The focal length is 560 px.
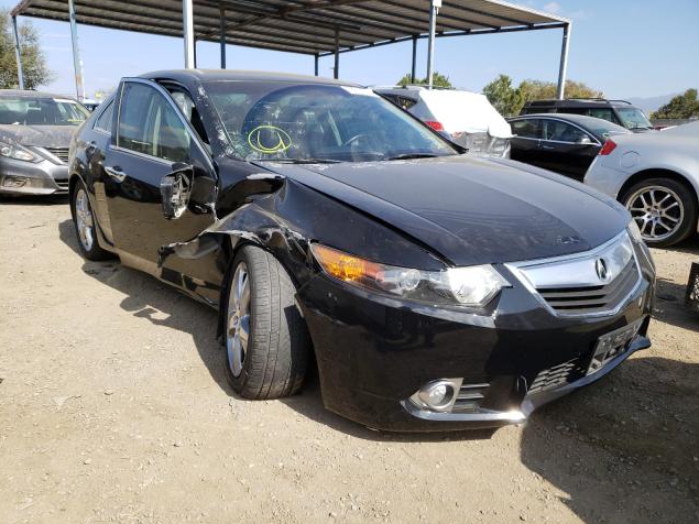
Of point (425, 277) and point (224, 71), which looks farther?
point (224, 71)

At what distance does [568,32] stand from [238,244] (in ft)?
65.8

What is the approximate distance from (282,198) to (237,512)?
4.15 ft

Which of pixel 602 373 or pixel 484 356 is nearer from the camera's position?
pixel 484 356

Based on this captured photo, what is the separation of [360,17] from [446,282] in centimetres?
1985

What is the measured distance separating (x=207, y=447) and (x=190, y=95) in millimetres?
1961

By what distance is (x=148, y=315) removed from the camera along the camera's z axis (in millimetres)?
3723

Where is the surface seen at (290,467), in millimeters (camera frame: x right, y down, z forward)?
(-227, 783, 2151)

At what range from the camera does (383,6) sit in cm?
1802

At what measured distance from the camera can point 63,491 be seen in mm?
2009

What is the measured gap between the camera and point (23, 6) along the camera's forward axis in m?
19.3

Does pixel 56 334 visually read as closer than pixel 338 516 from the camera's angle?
No

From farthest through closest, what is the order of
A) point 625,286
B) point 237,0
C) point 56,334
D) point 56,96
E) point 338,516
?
point 237,0 → point 56,96 → point 56,334 → point 625,286 → point 338,516

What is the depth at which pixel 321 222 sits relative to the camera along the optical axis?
7.34ft

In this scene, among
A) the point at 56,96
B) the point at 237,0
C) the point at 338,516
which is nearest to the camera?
the point at 338,516

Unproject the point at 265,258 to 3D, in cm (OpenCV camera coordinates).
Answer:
(-36, -2, 244)

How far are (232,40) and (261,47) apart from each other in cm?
197

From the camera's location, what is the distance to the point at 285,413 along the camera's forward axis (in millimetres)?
2477

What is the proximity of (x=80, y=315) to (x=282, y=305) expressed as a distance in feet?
6.55

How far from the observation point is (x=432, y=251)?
1.99 m

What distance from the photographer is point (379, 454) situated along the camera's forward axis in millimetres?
2219

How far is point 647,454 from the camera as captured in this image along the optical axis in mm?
2218

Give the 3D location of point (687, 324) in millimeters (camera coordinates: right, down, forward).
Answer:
(2138, 394, 3569)
